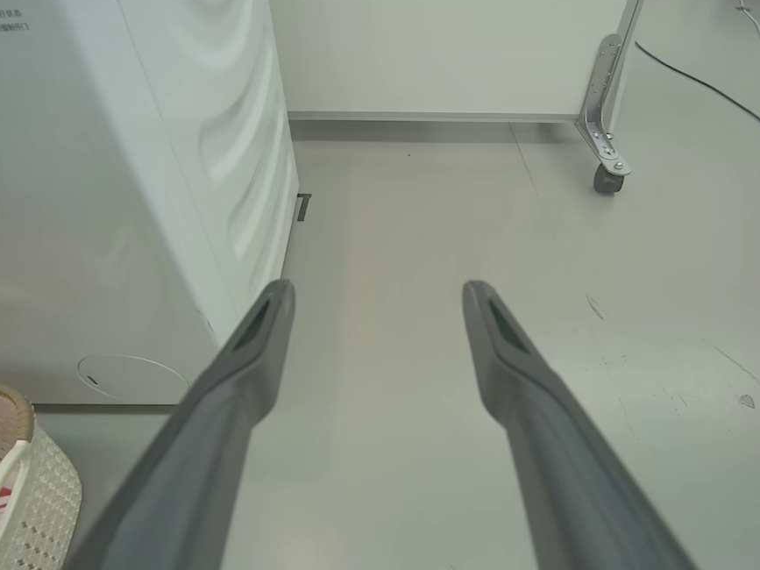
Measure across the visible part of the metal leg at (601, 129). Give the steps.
Physical span ≈ 25.7 cm
Endpoints: (598, 54), (605, 193)
Span in the image = √((605 − 598)² + (193 − 54)²) = 139 px
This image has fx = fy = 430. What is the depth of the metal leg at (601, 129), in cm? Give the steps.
Distance from the camera = focal length × physical span ÷ span in the image = 430 × 25.7 ÷ 139 = 79.5 cm
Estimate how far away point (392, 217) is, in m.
0.775
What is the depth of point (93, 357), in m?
0.419
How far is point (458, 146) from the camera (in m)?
0.932
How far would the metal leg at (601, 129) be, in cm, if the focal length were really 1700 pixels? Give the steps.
Distance from the camera = focal length × physical span ÷ span in the image = 1700 × 25.7 ÷ 139 = 314.3 cm
